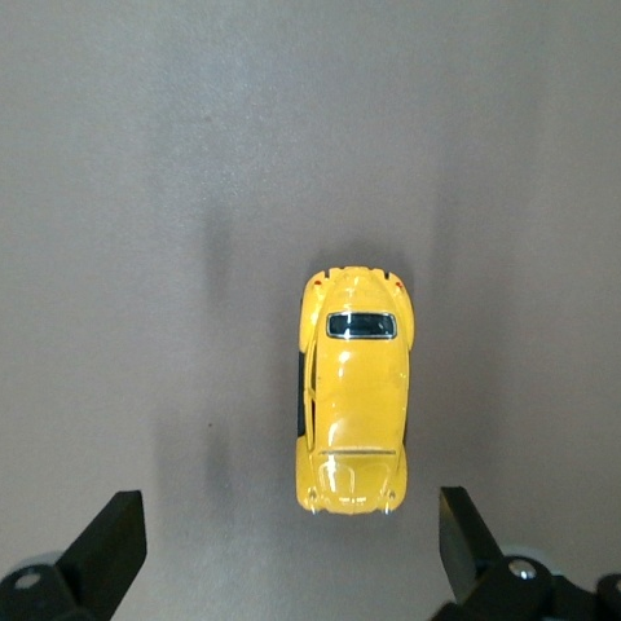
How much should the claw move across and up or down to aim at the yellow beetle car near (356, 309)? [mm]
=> right 23, up 57
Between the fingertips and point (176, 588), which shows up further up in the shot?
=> the fingertips
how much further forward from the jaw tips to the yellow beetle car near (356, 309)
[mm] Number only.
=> 39
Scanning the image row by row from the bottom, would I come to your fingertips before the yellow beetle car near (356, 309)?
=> yes
